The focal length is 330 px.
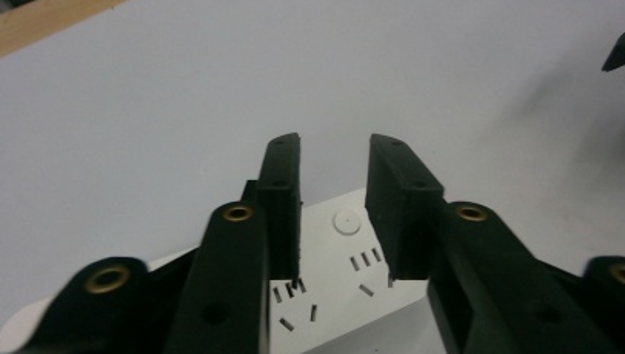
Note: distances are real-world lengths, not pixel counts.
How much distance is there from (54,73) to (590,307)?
0.365 metres

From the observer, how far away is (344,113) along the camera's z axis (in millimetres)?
265

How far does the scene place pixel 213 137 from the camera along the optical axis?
9.75 inches

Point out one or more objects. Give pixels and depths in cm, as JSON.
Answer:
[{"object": "power strip", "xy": [347, 253], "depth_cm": 17.3}]

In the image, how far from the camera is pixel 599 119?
0.272 metres

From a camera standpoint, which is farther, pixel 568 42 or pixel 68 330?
pixel 568 42

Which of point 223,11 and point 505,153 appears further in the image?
point 223,11

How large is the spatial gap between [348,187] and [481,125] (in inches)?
4.87

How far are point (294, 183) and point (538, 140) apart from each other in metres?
0.251

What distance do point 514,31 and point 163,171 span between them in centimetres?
35.1

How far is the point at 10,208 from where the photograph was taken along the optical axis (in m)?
0.211

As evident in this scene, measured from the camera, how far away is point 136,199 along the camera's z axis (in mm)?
218

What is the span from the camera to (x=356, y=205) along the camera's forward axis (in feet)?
0.615

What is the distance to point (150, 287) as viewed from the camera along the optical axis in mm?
65

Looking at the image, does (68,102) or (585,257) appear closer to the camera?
(585,257)

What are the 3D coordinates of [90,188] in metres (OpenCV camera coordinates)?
(-0.150, 0.008, 0.221)

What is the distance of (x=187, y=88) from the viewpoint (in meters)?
0.274

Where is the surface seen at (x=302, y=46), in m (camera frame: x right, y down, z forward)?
(-0.009, -0.120, 0.308)
